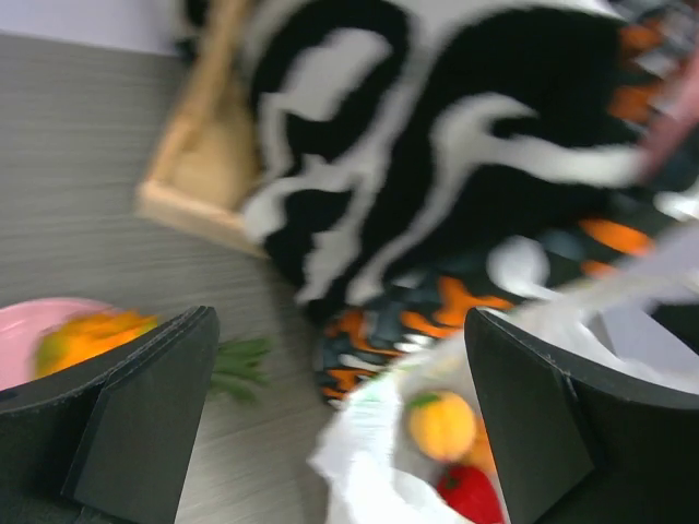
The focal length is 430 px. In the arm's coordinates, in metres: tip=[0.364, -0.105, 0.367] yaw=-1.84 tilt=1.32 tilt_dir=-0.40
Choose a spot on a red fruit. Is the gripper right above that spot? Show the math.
Red fruit: pixel (472, 493)
Spot straight below the gripper: (189, 404)
Gap right in the image ~ 0.312 m
Gap up in the image ~ -0.093 m
Image right, in the arm's axes = (cos(yaw), sin(yaw)) = (cos(-1.84), sin(-1.84)) = (-0.266, -0.964)
Image up, in the arm's axes = (-sin(yaw), cos(yaw)) = (0.964, -0.266)
Move = gap right * image right + gap up * image up = 0.312 * (-0.266, -0.964) + (-0.093) * (0.964, -0.266) = (-0.173, -0.276) m
Goal = tip + move = (0.364, -0.105) + (-0.173, -0.276) = (0.191, -0.381) m
Distance to move = sqrt((-0.173)**2 + (-0.276)**2) = 0.326 m
Lined up (within 0.02 m)? 0.326 >= 0.02, so no
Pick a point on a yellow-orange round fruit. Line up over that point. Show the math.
Yellow-orange round fruit: pixel (442, 426)
Spot straight below the gripper: (189, 404)
Gap right in the image ~ 0.274 m
Gap up in the image ~ -0.021 m
Image right, in the arm's axes = (cos(yaw), sin(yaw)) = (cos(-1.84), sin(-1.84)) = (-0.266, -0.964)
Image up, in the arm's axes = (-sin(yaw), cos(yaw)) = (0.964, -0.266)
Move = gap right * image right + gap up * image up = 0.274 * (-0.266, -0.964) + (-0.021) * (0.964, -0.266) = (-0.093, -0.259) m
Goal = tip + move = (0.364, -0.105) + (-0.093, -0.259) = (0.271, -0.364) m
Distance to move = sqrt((-0.093)**2 + (-0.259)**2) = 0.275 m
Lined up before the move (within 0.02 m)? 0.275 >= 0.02, so no
